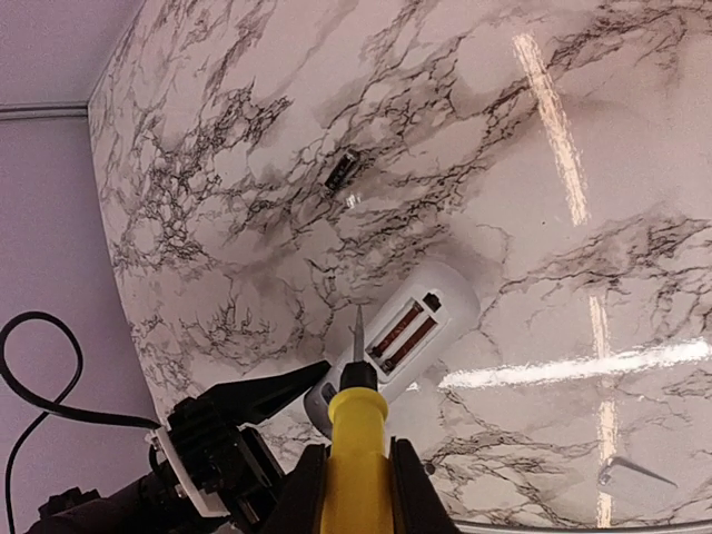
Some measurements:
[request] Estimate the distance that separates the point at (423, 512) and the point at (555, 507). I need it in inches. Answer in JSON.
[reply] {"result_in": 9.9}
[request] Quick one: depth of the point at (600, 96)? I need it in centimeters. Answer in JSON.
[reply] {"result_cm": 16.5}
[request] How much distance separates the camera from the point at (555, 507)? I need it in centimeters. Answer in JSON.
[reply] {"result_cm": 21.8}
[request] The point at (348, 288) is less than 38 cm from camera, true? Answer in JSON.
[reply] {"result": true}
